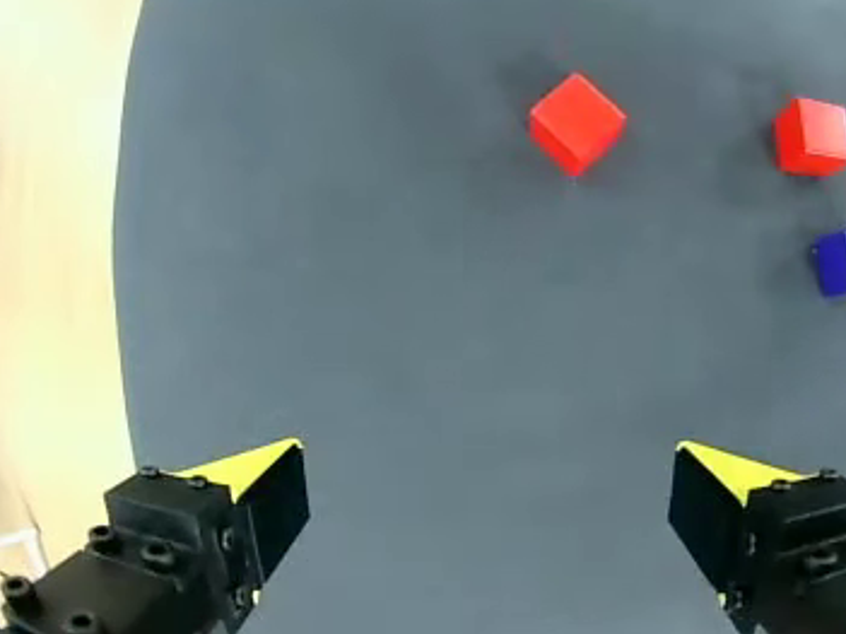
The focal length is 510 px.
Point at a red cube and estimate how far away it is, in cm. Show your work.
Location: (572, 121)
Endpoints: (548, 96), (604, 152)
Span in the image = sqrt((604 - 548)^2 + (152 - 96)^2) = 79 px
Actual span: about 3.5 cm
Distance from the camera = focal length * actual span / span in the image = 510 * 3.5 / 79 = 22.6 cm
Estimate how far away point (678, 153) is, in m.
0.23
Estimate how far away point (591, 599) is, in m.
0.20
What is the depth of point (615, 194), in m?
0.23
